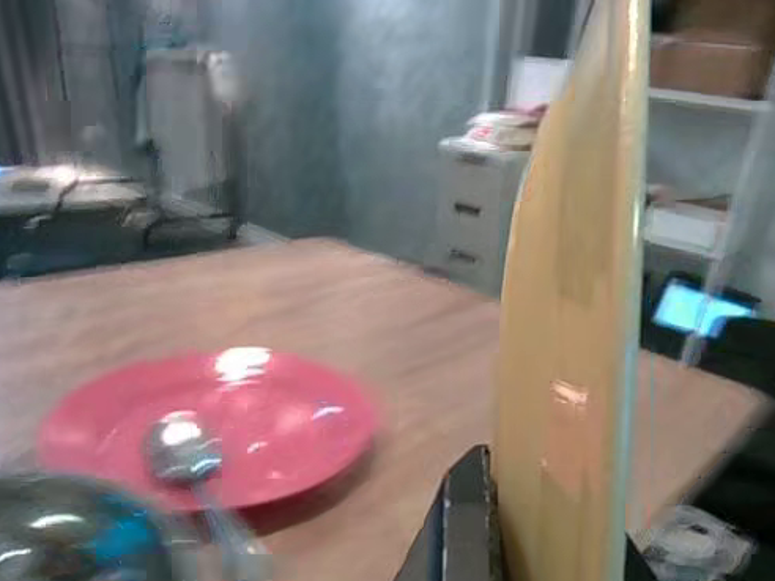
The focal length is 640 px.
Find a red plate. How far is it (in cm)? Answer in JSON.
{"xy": [293, 421], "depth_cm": 43.6}
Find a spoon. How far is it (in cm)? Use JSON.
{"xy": [185, 455], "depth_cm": 36.7}
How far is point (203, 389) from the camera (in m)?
0.466
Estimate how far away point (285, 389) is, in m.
0.469
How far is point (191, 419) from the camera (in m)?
0.431
